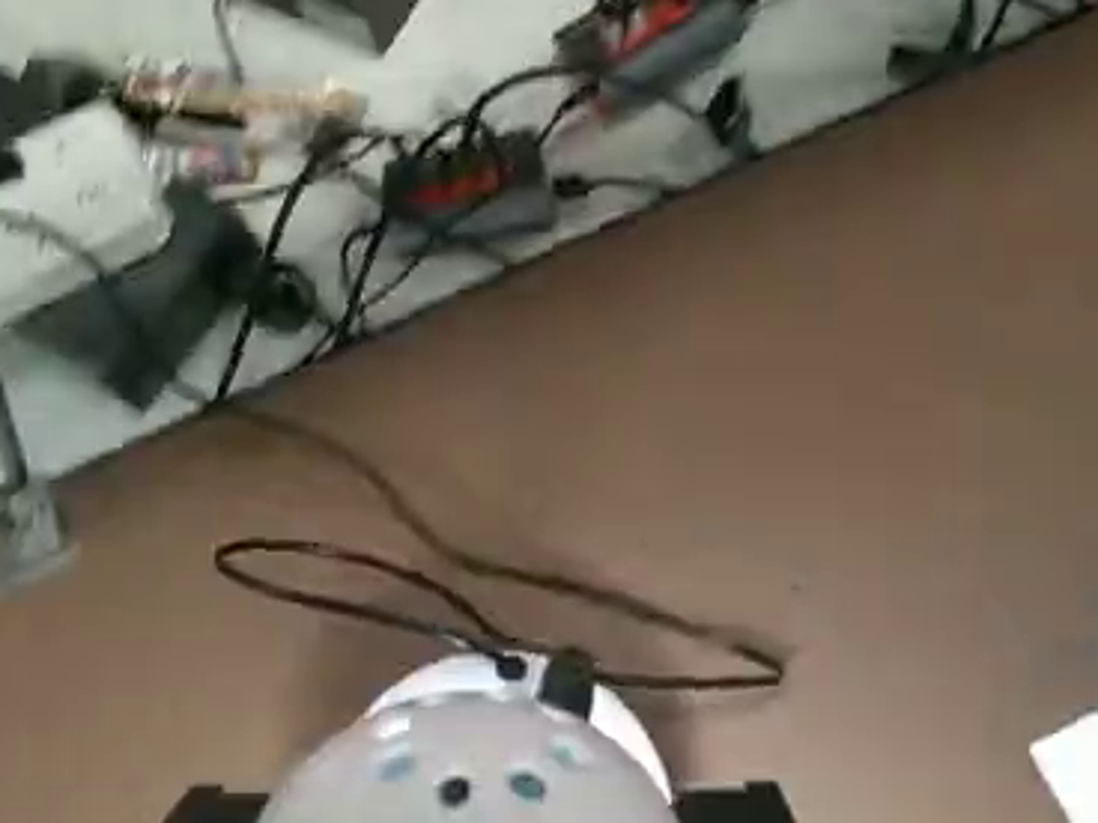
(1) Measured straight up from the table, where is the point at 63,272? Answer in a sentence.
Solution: It's 7.8 centimeters up.
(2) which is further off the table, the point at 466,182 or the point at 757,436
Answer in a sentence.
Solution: The point at 466,182 is higher.
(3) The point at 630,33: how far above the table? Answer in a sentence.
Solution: It's 2.8 centimeters up.
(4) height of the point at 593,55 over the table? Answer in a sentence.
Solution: Its height is 3.5 centimeters.
